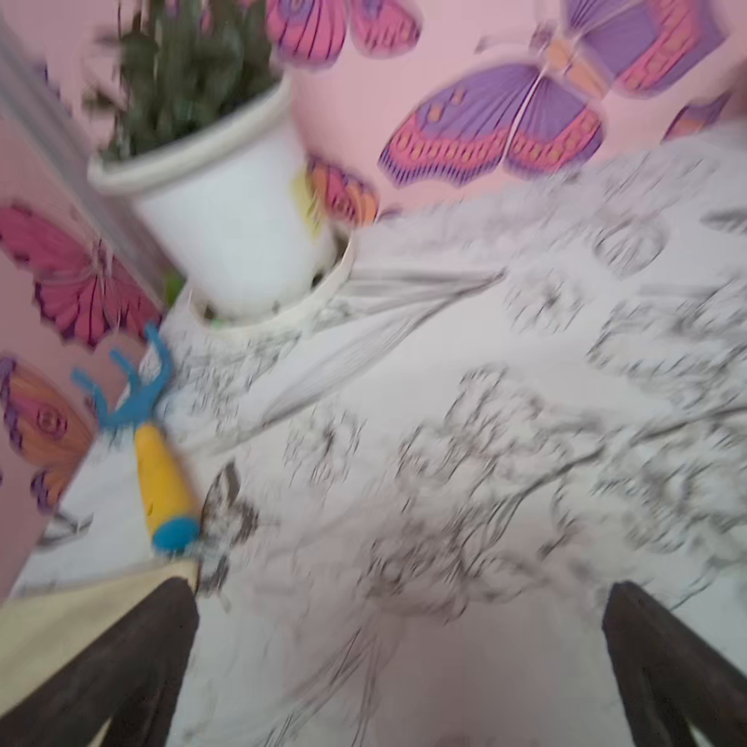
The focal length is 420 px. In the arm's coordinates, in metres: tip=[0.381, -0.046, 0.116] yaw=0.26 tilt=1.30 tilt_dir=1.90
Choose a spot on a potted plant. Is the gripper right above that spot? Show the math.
Potted plant: pixel (203, 157)
Where the gripper would land: (473, 702)
Error right in the picture: about -0.117 m
Error up in the picture: about 0.247 m
Picture right, in the arm's axes = (cos(yaw), sin(yaw)) = (cos(0.26), sin(0.26)) = (0.966, 0.257)
Picture up, in the arm's axes = (-sin(yaw), cos(yaw)) = (-0.257, 0.966)
Move = error right * picture right + error up * picture up = -0.117 * (0.966, 0.257) + 0.247 * (-0.257, 0.966) = (-0.177, 0.209) m
Goal = tip + move = (0.381, -0.046) + (-0.177, 0.209) = (0.204, 0.163) m
Distance to move = sqrt((-0.177)^2 + 0.209^2) = 0.274 m
Lined up (within 0.02 m)? 0.274 >= 0.02, so no
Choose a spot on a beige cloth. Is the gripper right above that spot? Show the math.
Beige cloth: pixel (37, 631)
Where the gripper would land: (473, 702)
Error right in the picture: about -0.232 m
Error up in the picture: about 0.040 m
Picture right, in the arm's axes = (cos(yaw), sin(yaw)) = (cos(0.26), sin(0.26)) = (0.966, 0.257)
Picture up, in the arm's axes = (-sin(yaw), cos(yaw)) = (-0.257, 0.966)
Move = error right * picture right + error up * picture up = -0.232 * (0.966, 0.257) + 0.040 * (-0.257, 0.966) = (-0.234, -0.021) m
Goal = tip + move = (0.381, -0.046) + (-0.234, -0.021) = (0.147, -0.067) m
Distance to move = sqrt((-0.234)^2 + (-0.021)^2) = 0.235 m
Lined up (within 0.02 m)? 0.235 >= 0.02, so no
